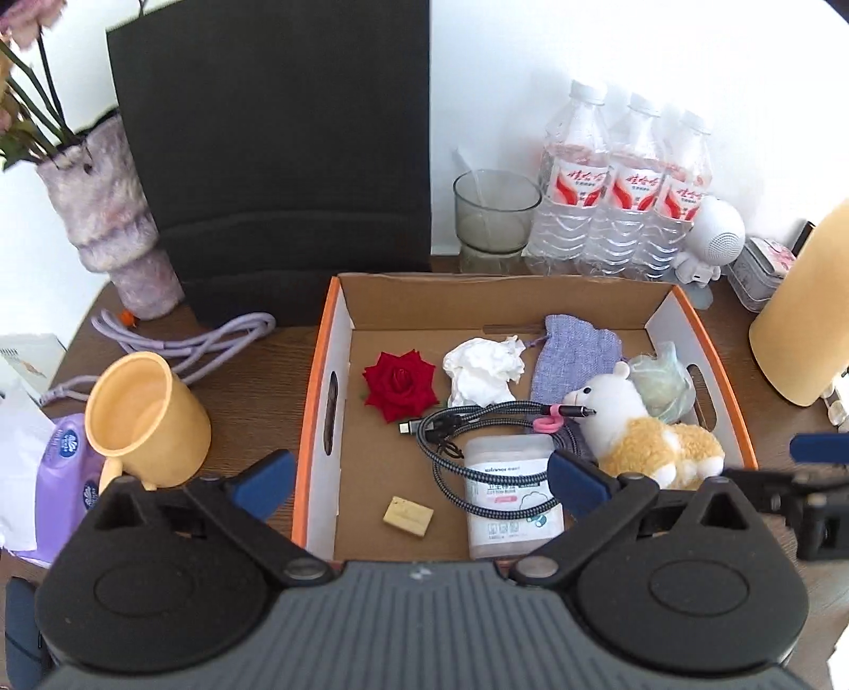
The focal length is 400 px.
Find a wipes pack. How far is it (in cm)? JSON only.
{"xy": [509, 493], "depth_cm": 24.1}
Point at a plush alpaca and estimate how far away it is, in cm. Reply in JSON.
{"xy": [637, 424], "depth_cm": 23.7}
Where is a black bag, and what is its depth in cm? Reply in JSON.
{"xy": [276, 159], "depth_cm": 25.4}
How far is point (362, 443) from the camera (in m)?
0.31
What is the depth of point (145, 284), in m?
0.36
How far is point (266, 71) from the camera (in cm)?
20.1
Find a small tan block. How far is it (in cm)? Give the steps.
Pixel: (408, 516)
Endpoints: (387, 507), (429, 525)
Size in pixels = sqrt((429 - 387)**2 + (525 - 507)**2) = 46 px
Actual size ~ 3.2 cm
Depth = focal length * actual size / size in pixels = 400 * 3.2 / 46 = 27.8 cm
